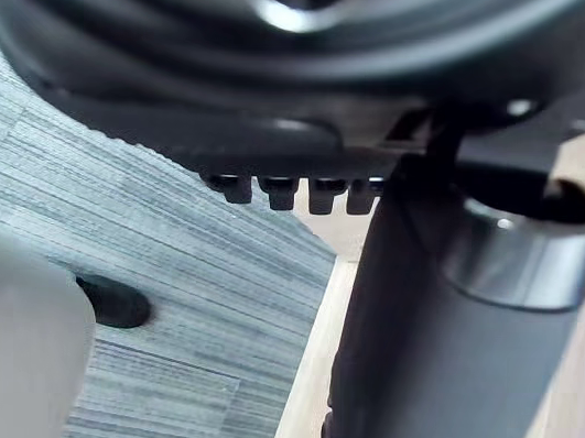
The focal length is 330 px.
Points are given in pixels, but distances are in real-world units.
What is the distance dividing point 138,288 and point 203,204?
181 millimetres

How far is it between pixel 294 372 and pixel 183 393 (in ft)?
0.719

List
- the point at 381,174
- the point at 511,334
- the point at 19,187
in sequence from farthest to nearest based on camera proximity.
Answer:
the point at 19,187, the point at 381,174, the point at 511,334

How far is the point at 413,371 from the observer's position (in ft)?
0.141

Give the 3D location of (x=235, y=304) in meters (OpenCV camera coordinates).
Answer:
(-0.109, 0.163, 0.617)

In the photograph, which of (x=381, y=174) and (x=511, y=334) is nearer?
(x=511, y=334)

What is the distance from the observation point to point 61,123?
0.529m

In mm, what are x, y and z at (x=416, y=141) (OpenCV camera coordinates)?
(20, -12, 53)

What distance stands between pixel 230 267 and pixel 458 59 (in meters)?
0.607

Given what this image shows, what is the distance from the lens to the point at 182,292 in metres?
0.578

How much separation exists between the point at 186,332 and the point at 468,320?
0.605 metres

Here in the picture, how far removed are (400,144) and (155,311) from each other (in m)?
0.585

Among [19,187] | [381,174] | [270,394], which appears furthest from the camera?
[270,394]

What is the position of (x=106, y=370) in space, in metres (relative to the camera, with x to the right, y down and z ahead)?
(-0.295, 0.241, 0.515)

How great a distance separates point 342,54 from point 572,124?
0.034 metres

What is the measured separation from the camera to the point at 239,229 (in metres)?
0.636

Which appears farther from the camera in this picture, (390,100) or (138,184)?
(138,184)

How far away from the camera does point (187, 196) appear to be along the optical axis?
0.599 m

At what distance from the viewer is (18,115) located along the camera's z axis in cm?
50.7

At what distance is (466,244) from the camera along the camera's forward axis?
3.8 centimetres

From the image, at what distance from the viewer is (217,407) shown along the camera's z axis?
0.582 meters

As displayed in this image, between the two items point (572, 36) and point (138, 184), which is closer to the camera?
point (572, 36)

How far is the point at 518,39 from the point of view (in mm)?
39
